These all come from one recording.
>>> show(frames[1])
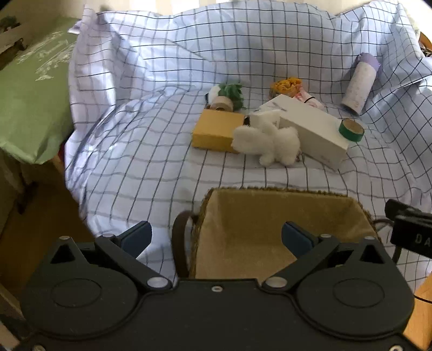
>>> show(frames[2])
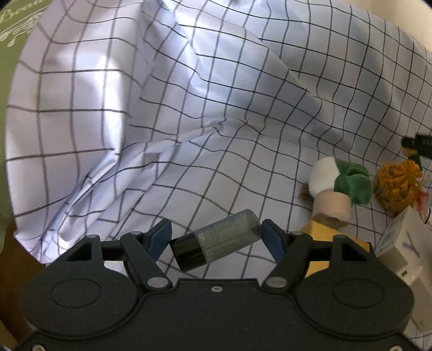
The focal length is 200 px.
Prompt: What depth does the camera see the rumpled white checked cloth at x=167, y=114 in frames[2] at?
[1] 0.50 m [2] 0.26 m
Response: [2]

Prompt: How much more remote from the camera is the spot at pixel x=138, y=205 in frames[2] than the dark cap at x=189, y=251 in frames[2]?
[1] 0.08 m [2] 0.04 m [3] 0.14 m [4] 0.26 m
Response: [1]

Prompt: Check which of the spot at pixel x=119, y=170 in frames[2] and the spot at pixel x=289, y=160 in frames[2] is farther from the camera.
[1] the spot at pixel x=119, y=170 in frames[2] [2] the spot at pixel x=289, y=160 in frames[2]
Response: [2]

